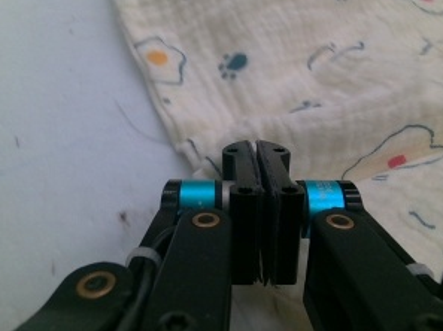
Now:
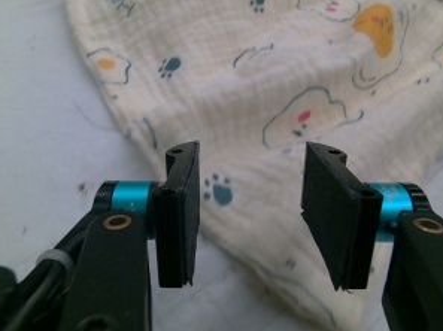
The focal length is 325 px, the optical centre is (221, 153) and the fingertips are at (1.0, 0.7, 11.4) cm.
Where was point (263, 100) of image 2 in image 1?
[352, 133]
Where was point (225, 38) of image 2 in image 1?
[302, 30]
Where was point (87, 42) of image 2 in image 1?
[134, 28]
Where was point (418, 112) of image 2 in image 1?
out of view
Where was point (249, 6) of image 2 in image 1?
out of view
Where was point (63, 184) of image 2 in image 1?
[101, 210]
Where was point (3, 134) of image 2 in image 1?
[34, 139]
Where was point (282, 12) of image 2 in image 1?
[367, 0]
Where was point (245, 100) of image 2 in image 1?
[329, 130]
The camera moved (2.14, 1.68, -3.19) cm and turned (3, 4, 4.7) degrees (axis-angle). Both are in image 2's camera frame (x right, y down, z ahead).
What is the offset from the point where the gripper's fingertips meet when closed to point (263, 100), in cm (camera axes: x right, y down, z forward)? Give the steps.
In image 1: (352, 133)
Lens distortion: small
Without the rotation = (352, 133) rotated by (-3, -4, -4.7) degrees = (325, 141)
Parallax in x = 325 − 263 = 62 px
Pixels from centre = 325 − 221 = 104 px
Depth = (focal length × move right − pixels from centre × move ahead) ÷ parallax = (325 × 2.14 − 104 × (-3.19)) ÷ 62 = (695.5 − (-331.76)) ÷ 62 = 1027.26 ÷ 62 = 16.6 cm
Right of the camera = (x − centre x) × depth ÷ focal length = (263 − 221) × 16.6 ÷ 325 = 2.1 cm
Down from the camera = (y − centre y) × depth ÷ focal length = (100 − 153) × 16.6 ÷ 325 = -2.7 cm
From the fingertips = (right, down, depth) − fingertips = (2.1, -2.7, 16.6) − (1.0, 0.7, 11.4) = (1.1, -3.4, 5.2) cm
Between the fingers? no
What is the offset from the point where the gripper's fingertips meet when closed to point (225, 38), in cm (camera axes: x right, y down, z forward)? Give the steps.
In image 1: (302, 30)
Lens distortion: small
Without the rotation = (302, 30) rotated by (-3, -4, -4.7) degrees = (268, 46)
Parallax in x = 268 − 225 = 43 px
Pixels from centre = 268 − 221 = 47 px
Depth = (focal length × move right − pixels from centre × move ahead) ÷ parallax = (325 × 2.14 − 47 × (-3.19)) ÷ 43 = (695.5 − (-149.93)) ÷ 43 = 845.43 ÷ 43 = 19.7 cm
Right of the camera = (x − centre x) × depth ÷ focal length = (225 − 221) × 19.7 ÷ 325 = 0.2 cm
Down from the camera = (y − centre y) × depth ÷ focal length = (38 − 153) × 19.7 ÷ 325 = -7.0 cm
From the fingertips = (right, down, depth) − fingertips = (0.2, -7.0, 19.7) − (1.0, 0.7, 11.4) = (-0.8, -7.7, 8.3) cm
Between the fingers? no
